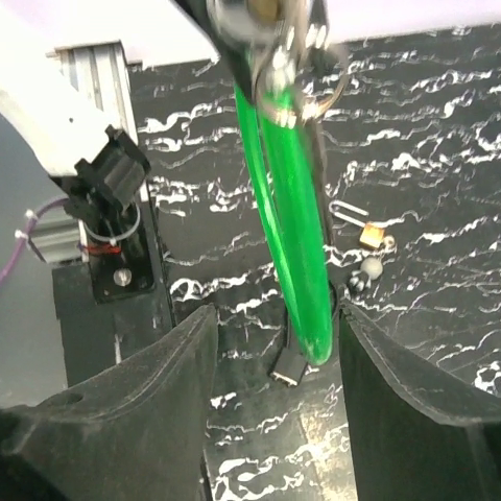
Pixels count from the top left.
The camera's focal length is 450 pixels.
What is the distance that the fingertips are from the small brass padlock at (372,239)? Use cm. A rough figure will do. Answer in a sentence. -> The small brass padlock at (372,239) is 44 centimeters away.
